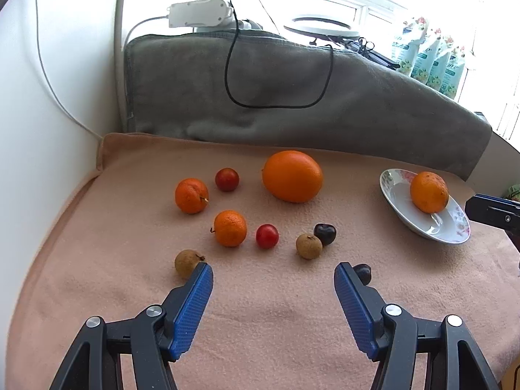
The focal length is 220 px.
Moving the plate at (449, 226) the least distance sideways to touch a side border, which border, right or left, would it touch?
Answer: right
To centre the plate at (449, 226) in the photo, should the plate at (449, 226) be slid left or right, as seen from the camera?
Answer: left
